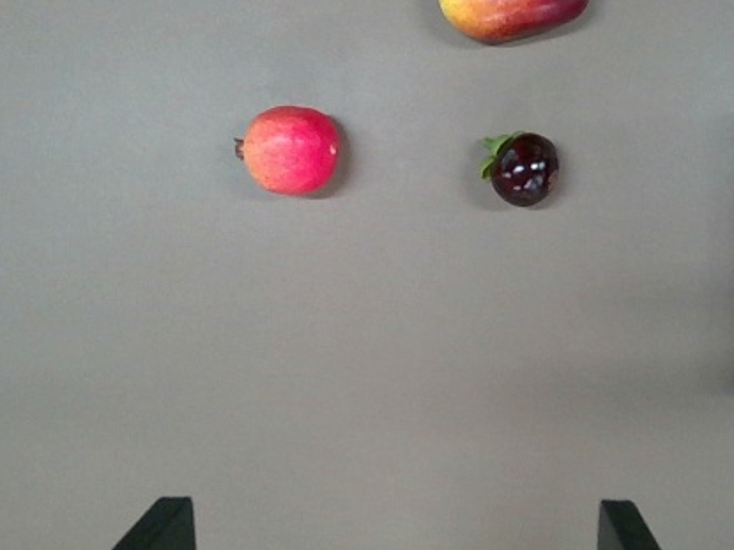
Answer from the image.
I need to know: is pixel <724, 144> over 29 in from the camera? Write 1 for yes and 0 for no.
0
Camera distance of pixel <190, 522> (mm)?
155 mm
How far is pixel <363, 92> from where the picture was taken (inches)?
24 in
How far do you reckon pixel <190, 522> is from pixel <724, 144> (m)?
0.57 m
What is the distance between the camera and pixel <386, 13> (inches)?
24 in
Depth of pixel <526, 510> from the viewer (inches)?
25 in
